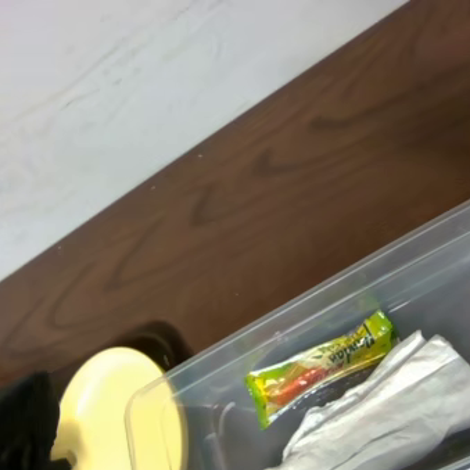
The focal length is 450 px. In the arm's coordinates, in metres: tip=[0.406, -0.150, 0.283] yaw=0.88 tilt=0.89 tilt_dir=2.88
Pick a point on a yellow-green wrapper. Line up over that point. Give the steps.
Yellow-green wrapper: at (279, 383)
Spot straight below the gripper: (447, 414)
Gap right in the image ≈ -0.124 m
Gap up in the image ≈ 0.023 m
Image right, in the arm's axes = (cos(yaw), sin(yaw)) = (cos(0.88), sin(0.88)) = (0.637, 0.771)
Image up, in the arm's axes = (-sin(yaw), cos(yaw)) = (-0.771, 0.637)
Move = gap right × image right + gap up × image up = -0.124 × (0.637, 0.771) + 0.023 × (-0.771, 0.637) = (-0.097, -0.081) m
New position = tip + move = (0.406, -0.150) + (-0.097, -0.081) = (0.309, -0.231) m
Distance to move = √((-0.097)² + (-0.081)²) = 0.126 m
Lined up already (within 0.02 m)? 0.126 ≥ 0.02, so no
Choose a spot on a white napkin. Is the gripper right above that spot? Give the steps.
White napkin: at (423, 399)
Spot straight below the gripper: (447, 414)
Gap right in the image ≈ -0.015 m
Gap up in the image ≈ 0.009 m
Image right, in the arm's axes = (cos(yaw), sin(yaw)) = (cos(0.88), sin(0.88)) = (0.637, 0.771)
Image up, in the arm's axes = (-sin(yaw), cos(yaw)) = (-0.771, 0.637)
Move = gap right × image right + gap up × image up = -0.015 × (0.637, 0.771) + 0.009 × (-0.771, 0.637) = (-0.016, -0.006) m
New position = tip + move = (0.406, -0.150) + (-0.016, -0.006) = (0.390, -0.156) m
Distance to move = √((-0.016)² + (-0.006)²) = 0.017 m
Lined up (within 0.02 m)? 0.017 < 0.02, so yes
